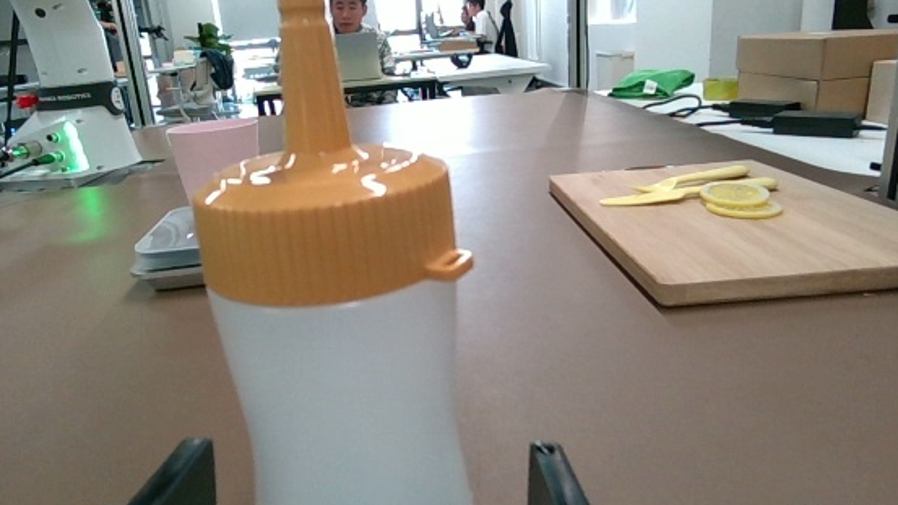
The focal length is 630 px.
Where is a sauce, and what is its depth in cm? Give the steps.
Pixel: (341, 377)
Opposite edges: (214, 319), (456, 280)
Span in pixels = sqrt((456 - 214)^2 + (319 - 280)^2) = 245 px
Real span ≈ 4.8 cm
Distance = focal length * real span / span in pixels = 630 * 4.8 / 245 = 12.3 cm
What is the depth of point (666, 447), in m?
0.280
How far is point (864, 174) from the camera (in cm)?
67.4
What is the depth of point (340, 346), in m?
0.113
